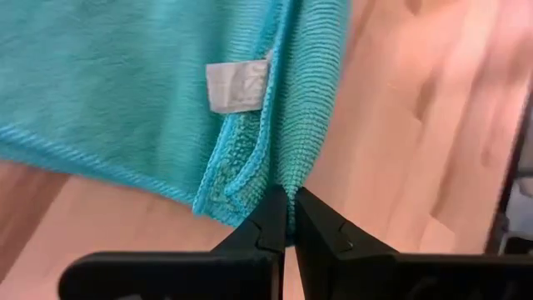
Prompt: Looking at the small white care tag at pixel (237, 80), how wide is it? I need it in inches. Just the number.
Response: 0.9

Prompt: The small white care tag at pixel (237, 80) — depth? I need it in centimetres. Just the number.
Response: 11.2

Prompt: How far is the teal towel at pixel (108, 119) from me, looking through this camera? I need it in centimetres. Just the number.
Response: 10.4

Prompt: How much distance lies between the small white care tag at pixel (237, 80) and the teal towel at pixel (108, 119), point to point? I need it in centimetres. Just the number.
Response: 5.3

